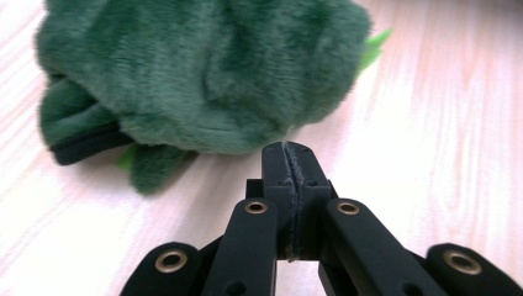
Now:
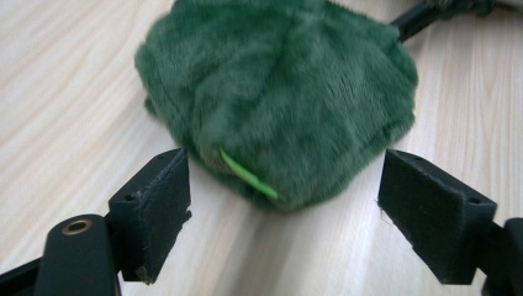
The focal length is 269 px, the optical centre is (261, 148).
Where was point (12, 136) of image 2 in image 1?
out of view
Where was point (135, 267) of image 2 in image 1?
on the gripper
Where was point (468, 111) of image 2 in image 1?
[443, 101]
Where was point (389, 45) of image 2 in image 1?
moved
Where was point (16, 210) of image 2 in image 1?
out of view
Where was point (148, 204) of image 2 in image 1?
on the gripper
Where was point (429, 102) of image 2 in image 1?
[402, 90]
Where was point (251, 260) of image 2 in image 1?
hidden
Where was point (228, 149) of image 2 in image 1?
moved
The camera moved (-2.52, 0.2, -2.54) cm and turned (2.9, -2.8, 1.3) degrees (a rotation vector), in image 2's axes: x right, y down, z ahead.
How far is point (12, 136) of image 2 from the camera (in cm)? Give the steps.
Match in image 1: out of view, so can't triangulate
Depth ≈ 17.0 cm
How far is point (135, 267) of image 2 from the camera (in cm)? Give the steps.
Match in image 1: it moves with the camera, so can't triangulate
Depth ≈ 7.0 cm
